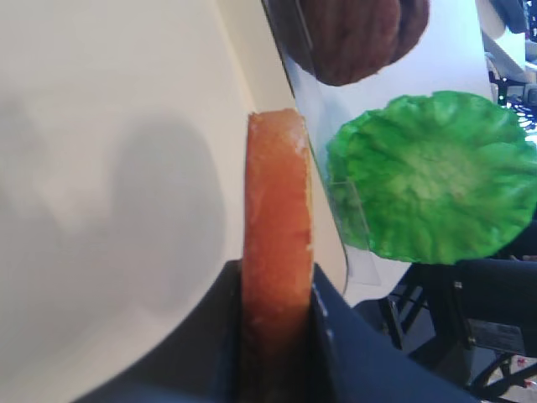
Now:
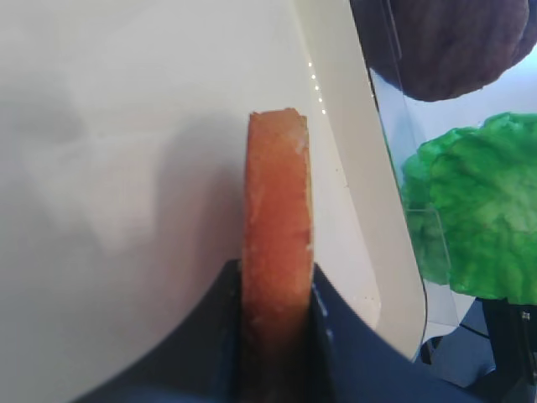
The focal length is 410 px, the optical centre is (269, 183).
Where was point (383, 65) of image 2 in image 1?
[298, 54]
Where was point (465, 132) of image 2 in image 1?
[373, 113]
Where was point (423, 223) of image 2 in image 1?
[345, 195]
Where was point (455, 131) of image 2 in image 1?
[367, 113]
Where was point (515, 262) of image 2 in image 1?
[424, 226]
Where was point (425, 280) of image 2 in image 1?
[349, 245]
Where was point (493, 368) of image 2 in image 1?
[435, 335]
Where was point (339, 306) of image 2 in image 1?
on the gripper
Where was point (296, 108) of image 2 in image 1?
[219, 93]
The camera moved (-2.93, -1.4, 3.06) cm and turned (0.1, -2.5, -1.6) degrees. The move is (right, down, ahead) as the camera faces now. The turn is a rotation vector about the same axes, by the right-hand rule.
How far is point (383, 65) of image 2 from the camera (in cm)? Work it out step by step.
Match in image 1: (298, 54)
Lens distortion: small
Without the rotation = (298, 54) rotated by (-0.1, 2.5, 1.6) degrees = (320, 55)
Parallax in x = 320 − 383 = -63 px
Pixels from centre = 320 − 269 = 51 px
Depth = (focal length × move right − pixels from centre × move ahead) ÷ parallax = (410 × (-2.93) − 51 × 3.06) ÷ (-63) = (-1201.3 − 156.06) ÷ (-63) = -1357.36 ÷ (-63) = 21.5 cm
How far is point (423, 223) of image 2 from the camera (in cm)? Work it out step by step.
Match in image 1: (345, 195)
Lens distortion: small
Without the rotation = (345, 195) rotated by (-0.1, 2.5, 1.6) degrees = (363, 198)
Parallax in x = 363 − 423 = -60 px
Pixels from centre = 363 − 269 = 94 px
Depth = (focal length × move right − pixels from centre × move ahead) ÷ parallax = (410 × (-2.93) − 94 × 3.06) ÷ (-60) = (-1201.3 − 287.64) ÷ (-60) = -1488.94 ÷ (-60) = 24.8 cm
